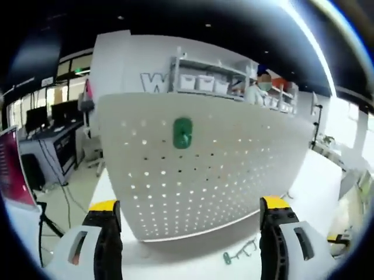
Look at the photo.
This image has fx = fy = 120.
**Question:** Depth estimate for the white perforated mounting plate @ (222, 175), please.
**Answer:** 22.7 centimeters

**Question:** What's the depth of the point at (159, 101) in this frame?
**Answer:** 14.5 centimeters

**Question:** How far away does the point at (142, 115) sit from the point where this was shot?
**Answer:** 14.5 centimeters

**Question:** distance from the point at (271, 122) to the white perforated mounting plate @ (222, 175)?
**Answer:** 15.3 centimeters

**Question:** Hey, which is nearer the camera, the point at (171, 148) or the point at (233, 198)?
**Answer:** the point at (171, 148)

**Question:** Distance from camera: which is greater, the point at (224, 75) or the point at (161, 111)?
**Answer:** the point at (224, 75)

